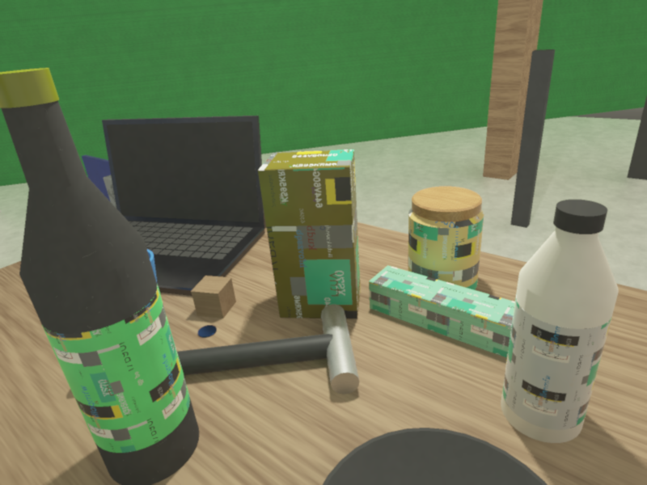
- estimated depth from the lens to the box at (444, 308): 0.458 m.
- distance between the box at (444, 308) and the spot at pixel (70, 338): 0.340 m.
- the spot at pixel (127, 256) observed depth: 0.278 m.
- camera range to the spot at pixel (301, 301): 0.509 m.
